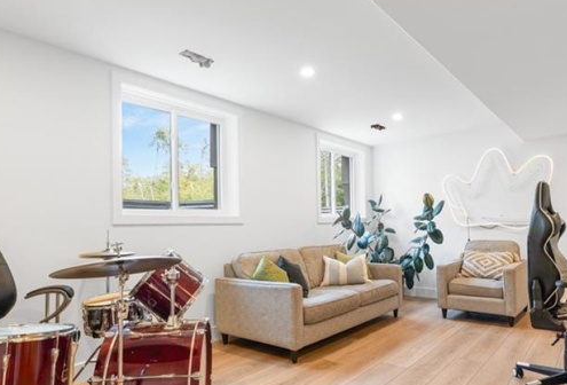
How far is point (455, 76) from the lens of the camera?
303cm

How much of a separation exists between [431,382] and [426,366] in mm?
291

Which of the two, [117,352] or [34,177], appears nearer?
[117,352]

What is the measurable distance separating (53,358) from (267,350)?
81.7 inches

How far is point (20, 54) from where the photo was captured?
9.02ft

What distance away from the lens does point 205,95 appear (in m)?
3.82

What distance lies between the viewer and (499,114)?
12.7 ft

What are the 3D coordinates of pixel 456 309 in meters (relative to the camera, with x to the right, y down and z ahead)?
(2.05, 1.39, 4.22)

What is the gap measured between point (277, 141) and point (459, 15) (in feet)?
8.71

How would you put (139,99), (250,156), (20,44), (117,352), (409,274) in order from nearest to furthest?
(117,352) < (20,44) < (139,99) < (250,156) < (409,274)

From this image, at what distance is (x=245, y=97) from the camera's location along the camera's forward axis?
3.90 meters

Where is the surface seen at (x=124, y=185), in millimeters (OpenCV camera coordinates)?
(-1337, -48, 3350)

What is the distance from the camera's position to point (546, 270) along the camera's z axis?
6.75 ft

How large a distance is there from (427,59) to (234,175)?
2.15m

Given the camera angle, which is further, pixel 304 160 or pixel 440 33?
pixel 304 160

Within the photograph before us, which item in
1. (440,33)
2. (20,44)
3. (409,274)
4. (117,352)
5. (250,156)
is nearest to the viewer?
(117,352)

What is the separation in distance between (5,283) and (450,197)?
5085 mm

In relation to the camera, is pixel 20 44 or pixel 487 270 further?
pixel 487 270

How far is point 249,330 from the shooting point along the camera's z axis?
3.26 metres

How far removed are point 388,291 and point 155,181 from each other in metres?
2.65

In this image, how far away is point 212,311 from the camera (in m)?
3.62

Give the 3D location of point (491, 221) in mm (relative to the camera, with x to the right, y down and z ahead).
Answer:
(2853, 406, 4931)

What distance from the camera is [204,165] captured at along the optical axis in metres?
3.99
